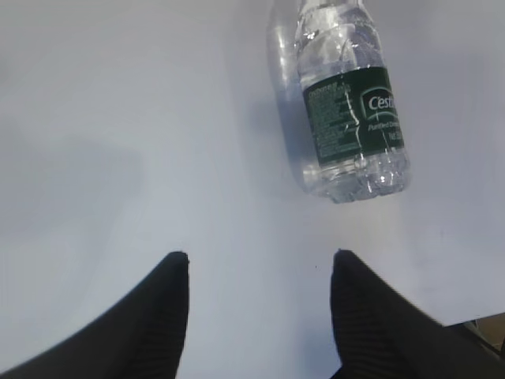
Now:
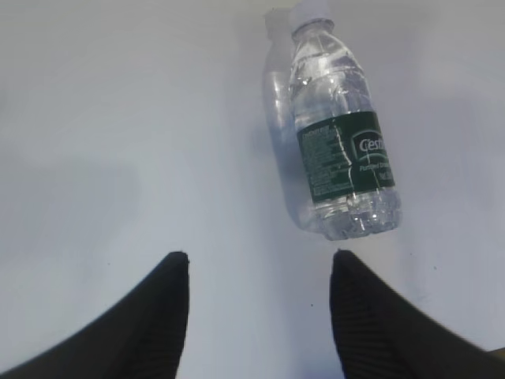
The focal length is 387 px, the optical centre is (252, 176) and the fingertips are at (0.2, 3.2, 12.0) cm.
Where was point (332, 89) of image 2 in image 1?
[340, 43]
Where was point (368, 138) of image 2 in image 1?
[378, 96]
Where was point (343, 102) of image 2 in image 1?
[352, 57]
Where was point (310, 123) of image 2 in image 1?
[317, 81]
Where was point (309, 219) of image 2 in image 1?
[314, 182]
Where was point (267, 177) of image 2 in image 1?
[272, 138]
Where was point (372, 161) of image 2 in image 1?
[382, 120]
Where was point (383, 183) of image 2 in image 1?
[393, 143]
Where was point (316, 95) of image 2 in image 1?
[323, 51]
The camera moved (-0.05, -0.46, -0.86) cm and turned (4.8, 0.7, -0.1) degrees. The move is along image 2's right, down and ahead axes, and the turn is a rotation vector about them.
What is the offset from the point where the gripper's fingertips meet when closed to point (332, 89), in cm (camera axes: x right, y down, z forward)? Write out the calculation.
Same point in image 1: (340, 43)
Lens distortion: small
With the camera's turn undone = (340, 43) rotated by (-4.8, -0.7, 0.1) degrees = (333, 79)
Parallax in y = 79 - 89 = -10 px
Pixels from centre = 79 - 176 = -97 px
Depth = (focal length * move down - pixels from centre * move ahead) / parallax = (387 * (-0.46) - (-97) * (-0.86)) / (-10) = (-178.02 - 83.42) / (-10) = -261.44 / (-10) = 26.1 cm
Right of the camera = (x - centre x) * depth / focal length = (332 - 252) * 26.1 / 387 = 5.4 cm
Down from the camera = (y - centre y) * depth / focal length = (89 - 176) * 26.1 / 387 = -5.9 cm
Offset = (right, down, depth) - fingertips = (5.4, -5.9, 26.1) - (0.2, 3.2, 12.0) = (5.2, -9.1, 14.1) cm
Between the fingers? no
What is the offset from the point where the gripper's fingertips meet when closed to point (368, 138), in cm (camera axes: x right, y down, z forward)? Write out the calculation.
Same point in image 1: (378, 96)
Lens distortion: small
With the camera's turn undone = (378, 96) rotated by (-4.8, -0.7, 0.1) degrees = (371, 130)
Parallax in y = 130 - 138 = -8 px, too small to triangulate
Estimated depth: about 26.3 cm
Right of the camera = (x - centre x) * depth / focal length = (368 - 252) * 26.3 / 387 = 7.9 cm
Down from the camera = (y - centre y) * depth / focal length = (138 - 176) * 26.3 / 387 = -2.6 cm
Offset = (right, down, depth) - fingertips = (7.9, -2.6, 26.3) - (0.2, 3.2, 12.0) = (7.7, -5.8, 14.3) cm
Between the fingers? no
